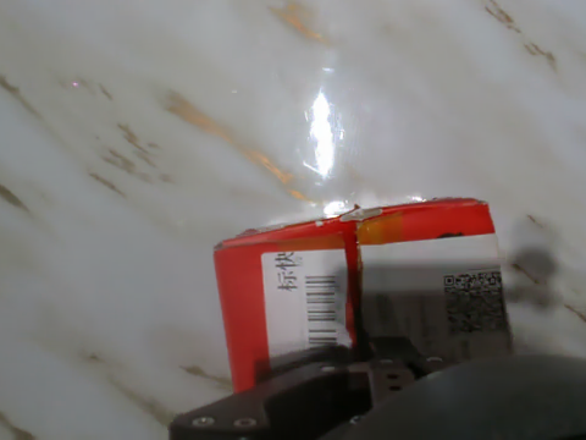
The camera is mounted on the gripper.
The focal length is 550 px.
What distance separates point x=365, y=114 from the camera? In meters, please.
About 0.376 m from the camera.
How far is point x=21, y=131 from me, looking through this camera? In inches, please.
I'd estimate 15.5 in.
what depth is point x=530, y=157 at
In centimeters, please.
Estimated at 37.0 cm.
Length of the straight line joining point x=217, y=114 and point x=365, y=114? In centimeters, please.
Roughly 10.2 cm in a straight line.
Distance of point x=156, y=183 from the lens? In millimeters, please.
About 388 mm.
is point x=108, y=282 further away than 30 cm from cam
Yes.
